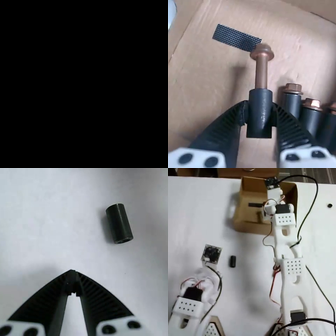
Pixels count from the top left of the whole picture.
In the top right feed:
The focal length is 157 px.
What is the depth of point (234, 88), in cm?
16.3
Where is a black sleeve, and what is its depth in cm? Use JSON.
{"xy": [259, 120], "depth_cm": 12.1}
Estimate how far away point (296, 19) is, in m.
0.177
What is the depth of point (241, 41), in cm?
16.9
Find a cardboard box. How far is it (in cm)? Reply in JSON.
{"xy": [203, 80], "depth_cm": 16.2}
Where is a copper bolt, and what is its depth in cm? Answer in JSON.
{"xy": [262, 68], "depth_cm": 13.4}
